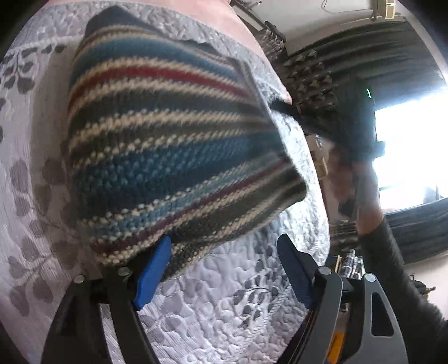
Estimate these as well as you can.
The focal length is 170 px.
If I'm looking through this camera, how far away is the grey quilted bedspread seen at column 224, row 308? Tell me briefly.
Estimated at 0.165 metres.
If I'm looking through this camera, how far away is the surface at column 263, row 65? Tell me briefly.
Estimated at 0.459 metres.
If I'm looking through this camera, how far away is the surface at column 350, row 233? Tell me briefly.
Estimated at 1.764 metres.
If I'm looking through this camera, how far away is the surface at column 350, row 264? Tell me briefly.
Estimated at 1.016 metres.
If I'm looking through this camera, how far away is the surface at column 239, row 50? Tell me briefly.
Estimated at 0.355 metres.
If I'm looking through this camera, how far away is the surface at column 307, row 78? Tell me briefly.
Estimated at 1.676 metres.
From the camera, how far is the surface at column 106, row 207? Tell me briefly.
0.094 metres from the camera.
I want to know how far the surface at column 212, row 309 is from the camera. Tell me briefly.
Estimated at 0.154 metres.
